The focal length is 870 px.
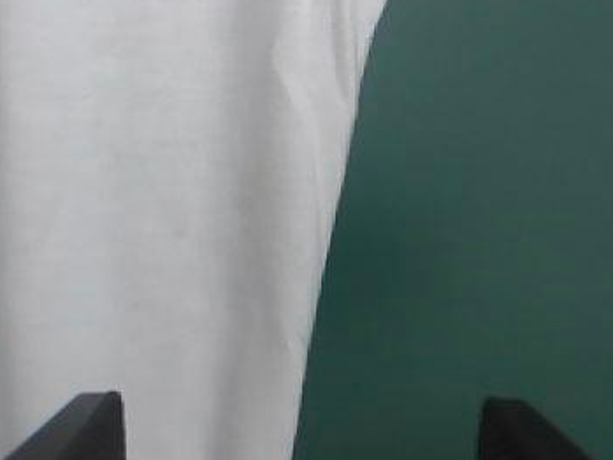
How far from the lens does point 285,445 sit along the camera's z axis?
0.220m

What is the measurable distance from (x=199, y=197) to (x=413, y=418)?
78 millimetres

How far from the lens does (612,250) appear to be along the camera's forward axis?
0.220 meters

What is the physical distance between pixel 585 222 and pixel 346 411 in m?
0.076

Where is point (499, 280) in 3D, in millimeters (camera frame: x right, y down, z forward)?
(48, 13, 219)

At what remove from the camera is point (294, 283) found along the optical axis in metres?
0.215

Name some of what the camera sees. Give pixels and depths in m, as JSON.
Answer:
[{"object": "bare cover", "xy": [311, 78], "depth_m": 0.209}, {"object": "white cloth", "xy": [32, 113], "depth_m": 0.205}]

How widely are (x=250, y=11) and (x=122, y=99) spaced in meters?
0.037

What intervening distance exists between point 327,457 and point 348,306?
4.0 cm

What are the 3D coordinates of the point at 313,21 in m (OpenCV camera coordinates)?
(0.002, -0.050, 0.208)

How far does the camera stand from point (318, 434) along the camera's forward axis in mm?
221

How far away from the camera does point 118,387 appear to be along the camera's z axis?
215 mm

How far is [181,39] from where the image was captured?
20.6cm

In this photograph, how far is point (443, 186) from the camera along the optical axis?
215mm

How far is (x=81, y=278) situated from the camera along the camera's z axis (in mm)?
211
